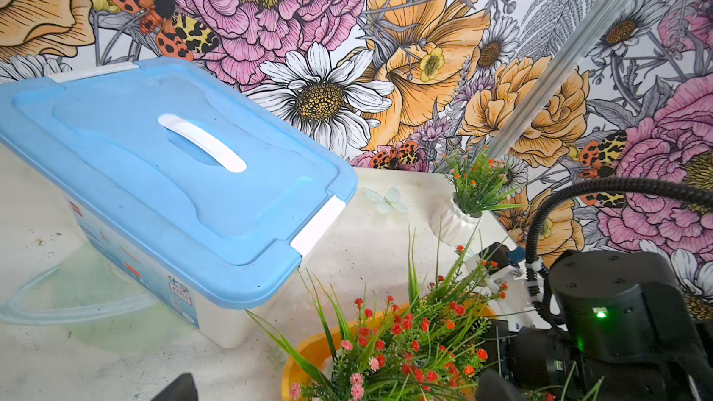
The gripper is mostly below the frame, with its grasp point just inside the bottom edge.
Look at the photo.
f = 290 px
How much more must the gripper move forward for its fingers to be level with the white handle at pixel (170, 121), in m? About 0.274 m along the axis.
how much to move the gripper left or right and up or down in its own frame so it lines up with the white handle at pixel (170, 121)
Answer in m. Move 0.191 m to the left and 0.044 m up.
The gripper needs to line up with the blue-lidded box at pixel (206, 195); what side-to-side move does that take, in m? 0.128 m to the left, roughly.
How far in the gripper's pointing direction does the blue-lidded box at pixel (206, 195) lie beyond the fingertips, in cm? Approx. 19.5 cm.
